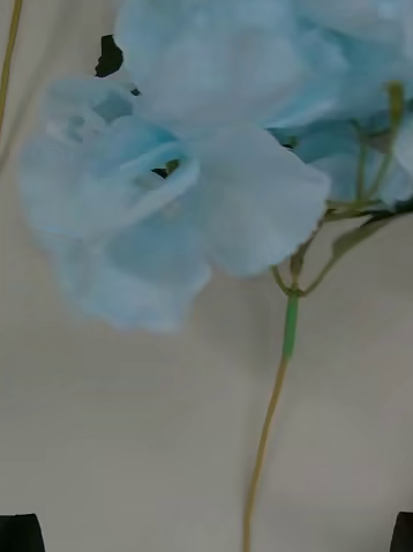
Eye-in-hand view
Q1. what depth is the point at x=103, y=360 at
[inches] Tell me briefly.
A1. Relative to the camera, the point at x=103, y=360 sits at a depth of 9.4 in.

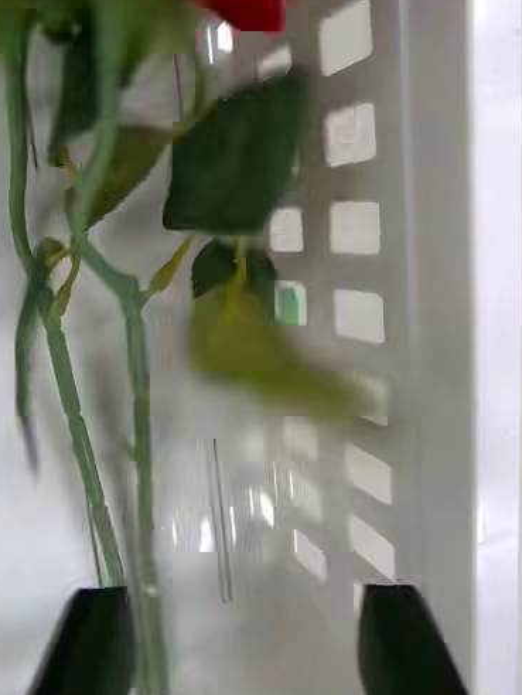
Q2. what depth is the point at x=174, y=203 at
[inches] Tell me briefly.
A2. Relative to the camera, the point at x=174, y=203 sits at a depth of 6.6 in.

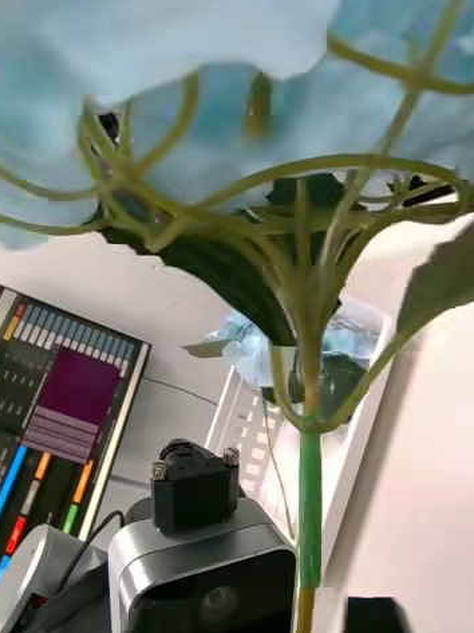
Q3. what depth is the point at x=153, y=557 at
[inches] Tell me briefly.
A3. Relative to the camera, the point at x=153, y=557 sits at a depth of 4.6 in.

